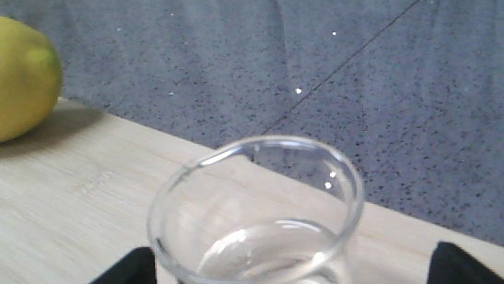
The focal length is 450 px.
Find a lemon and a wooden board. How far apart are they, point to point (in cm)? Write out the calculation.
Lemon: pixel (31, 77), depth: about 22.6 cm
Wooden board: pixel (80, 179), depth: about 21.5 cm
Gap across the image: about 5.8 cm
Depth gap = 22.6 - 21.5 = 1.1 cm
Straight-line distance = sqrt(gap across the image^2 + depth gap^2) = sqrt(5.8^2 + 1.1^2) = 5.9 cm
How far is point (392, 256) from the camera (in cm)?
15.7
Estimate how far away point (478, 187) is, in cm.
20.6
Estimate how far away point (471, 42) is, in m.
0.334
